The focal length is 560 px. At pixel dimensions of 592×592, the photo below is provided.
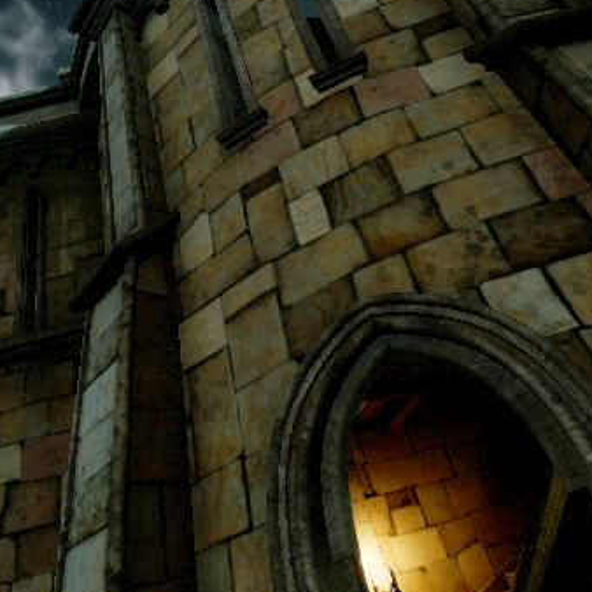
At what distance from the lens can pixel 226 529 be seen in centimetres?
382

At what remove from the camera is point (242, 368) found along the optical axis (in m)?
4.17

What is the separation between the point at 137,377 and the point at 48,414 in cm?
259

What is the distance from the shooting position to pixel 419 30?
480 cm

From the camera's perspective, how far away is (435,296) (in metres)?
3.50

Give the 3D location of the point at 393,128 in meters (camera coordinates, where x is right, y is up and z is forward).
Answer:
(0.76, 1.34, 4.34)

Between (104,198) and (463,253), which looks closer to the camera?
(463,253)

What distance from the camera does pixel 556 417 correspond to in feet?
10.1

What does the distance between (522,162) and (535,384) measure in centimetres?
162

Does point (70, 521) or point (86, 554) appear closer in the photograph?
point (86, 554)

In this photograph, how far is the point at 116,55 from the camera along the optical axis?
6586 mm

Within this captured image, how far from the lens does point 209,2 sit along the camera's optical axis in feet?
20.6

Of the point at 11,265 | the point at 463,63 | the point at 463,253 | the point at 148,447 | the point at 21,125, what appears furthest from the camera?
the point at 21,125

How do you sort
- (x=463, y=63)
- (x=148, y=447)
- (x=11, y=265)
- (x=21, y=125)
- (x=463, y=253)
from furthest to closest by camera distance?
(x=21, y=125), (x=11, y=265), (x=463, y=63), (x=148, y=447), (x=463, y=253)

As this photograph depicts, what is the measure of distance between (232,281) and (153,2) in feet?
14.4

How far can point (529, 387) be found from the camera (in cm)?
318

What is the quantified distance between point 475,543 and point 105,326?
9.33 meters

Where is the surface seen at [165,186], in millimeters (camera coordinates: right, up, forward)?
(-1362, 1160, 5660)

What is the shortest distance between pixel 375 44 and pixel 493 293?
2645 mm

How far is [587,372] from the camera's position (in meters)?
3.14

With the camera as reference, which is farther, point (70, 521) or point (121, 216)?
point (121, 216)

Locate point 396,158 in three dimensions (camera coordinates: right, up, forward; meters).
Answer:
(0.76, 1.06, 4.19)

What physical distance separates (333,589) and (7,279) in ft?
19.3
